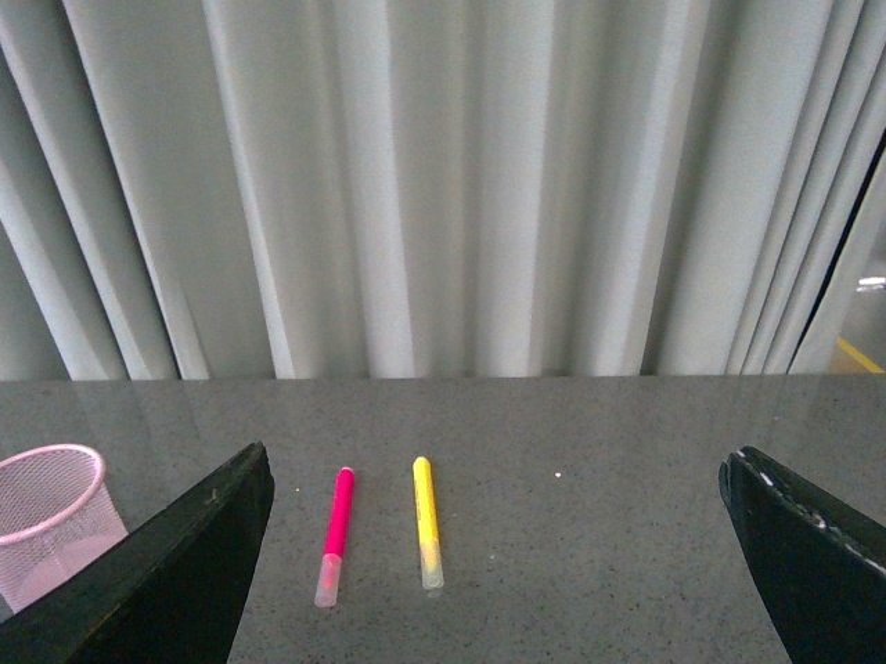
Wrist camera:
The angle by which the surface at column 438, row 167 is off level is 88 deg.
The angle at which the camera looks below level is 28 deg.
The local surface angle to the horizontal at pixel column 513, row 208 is 89 deg.
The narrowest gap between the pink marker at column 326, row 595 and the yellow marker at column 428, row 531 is 5.2 cm.
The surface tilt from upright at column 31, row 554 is 10 deg.
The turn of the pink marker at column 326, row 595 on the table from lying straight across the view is 89 deg.
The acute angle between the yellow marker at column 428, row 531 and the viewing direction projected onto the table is 5 deg.
